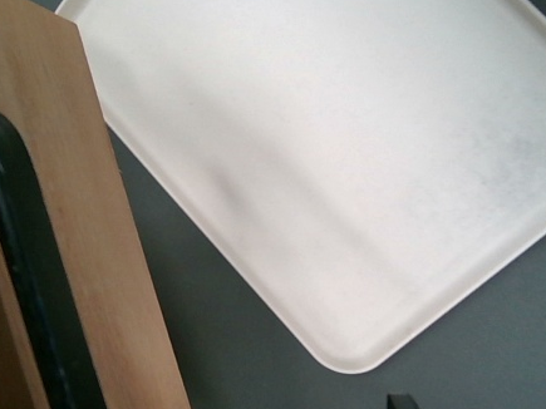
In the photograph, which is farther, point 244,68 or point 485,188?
point 244,68

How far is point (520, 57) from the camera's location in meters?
0.322

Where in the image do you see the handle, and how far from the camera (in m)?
[38,301], 0.111 m

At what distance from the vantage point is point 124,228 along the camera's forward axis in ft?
0.690

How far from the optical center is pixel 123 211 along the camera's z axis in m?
0.213

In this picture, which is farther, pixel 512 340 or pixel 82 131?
pixel 512 340

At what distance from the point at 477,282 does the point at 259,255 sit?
0.161 metres

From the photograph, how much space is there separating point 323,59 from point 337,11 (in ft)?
0.110

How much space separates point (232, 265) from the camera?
0.385 m

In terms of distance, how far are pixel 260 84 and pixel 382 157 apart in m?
0.107

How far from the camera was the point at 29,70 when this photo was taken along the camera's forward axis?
0.185 m

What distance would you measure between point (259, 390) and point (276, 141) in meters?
0.204

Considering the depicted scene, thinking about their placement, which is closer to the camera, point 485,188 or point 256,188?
point 485,188

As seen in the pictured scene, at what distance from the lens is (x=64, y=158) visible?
0.619 feet

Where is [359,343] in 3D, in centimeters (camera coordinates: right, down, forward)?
(6.6, 10.7, 36.5)

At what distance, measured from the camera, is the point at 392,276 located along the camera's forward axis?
0.354 m

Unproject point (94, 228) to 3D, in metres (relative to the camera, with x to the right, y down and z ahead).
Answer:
(-0.071, 0.010, 0.192)

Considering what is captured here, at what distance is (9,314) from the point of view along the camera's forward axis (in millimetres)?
143
